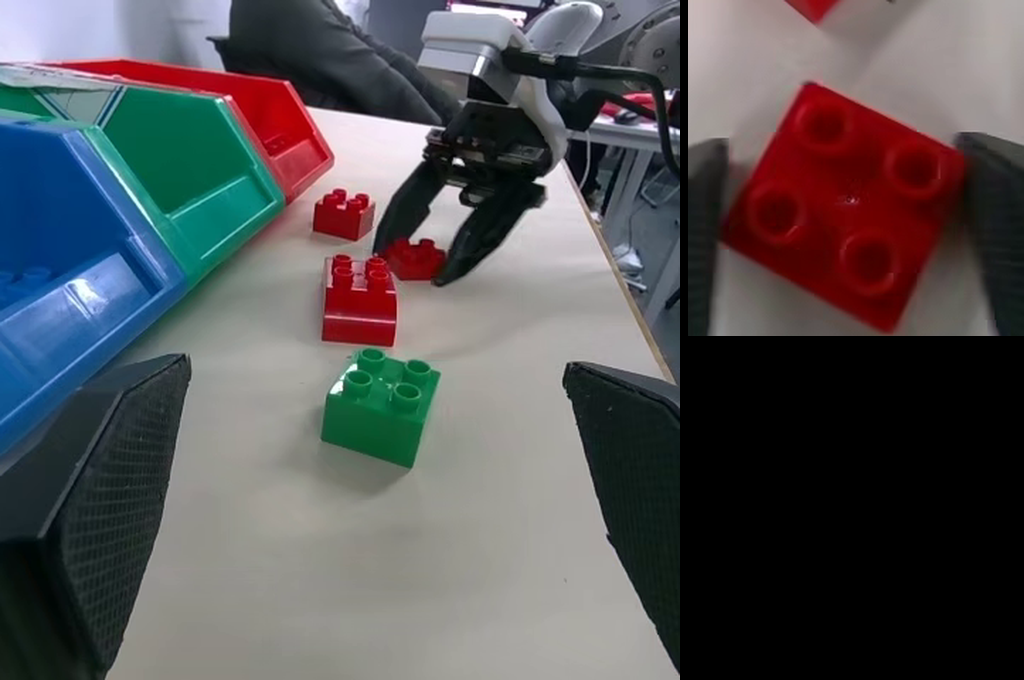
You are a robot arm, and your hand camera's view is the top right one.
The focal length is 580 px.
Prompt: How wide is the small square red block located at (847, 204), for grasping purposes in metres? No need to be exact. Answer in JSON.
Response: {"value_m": 0.03}

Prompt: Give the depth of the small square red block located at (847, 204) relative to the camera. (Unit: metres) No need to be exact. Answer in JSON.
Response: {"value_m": 0.09}

